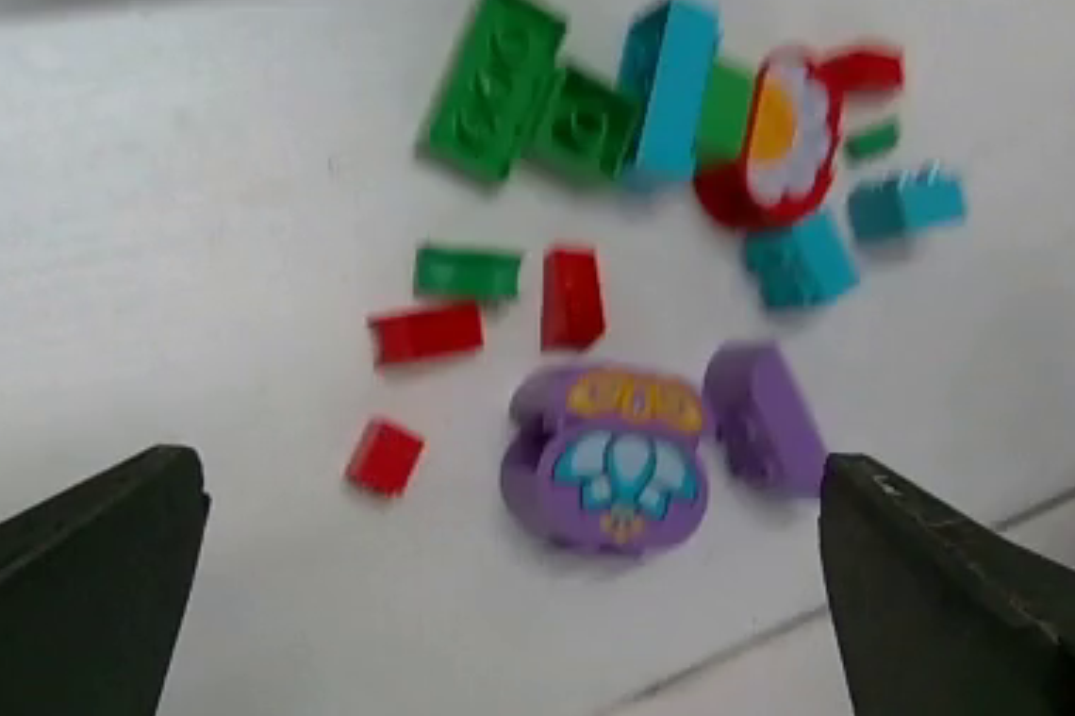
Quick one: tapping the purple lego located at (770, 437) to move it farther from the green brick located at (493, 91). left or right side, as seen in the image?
left
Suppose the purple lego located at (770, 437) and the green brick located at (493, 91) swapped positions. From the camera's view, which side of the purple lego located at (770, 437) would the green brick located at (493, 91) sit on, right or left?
right
